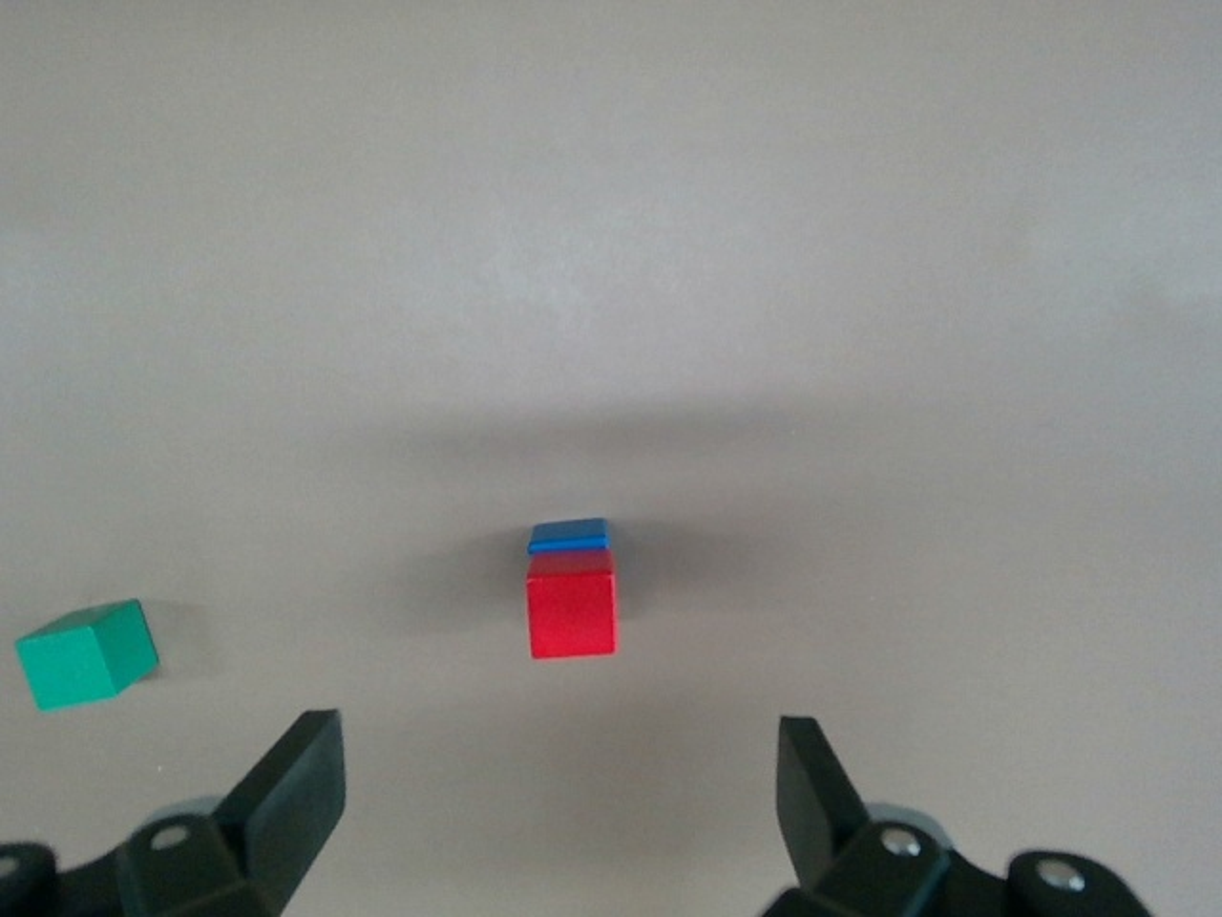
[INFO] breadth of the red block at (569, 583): 1.9 inches
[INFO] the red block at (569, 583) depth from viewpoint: 16.2 inches
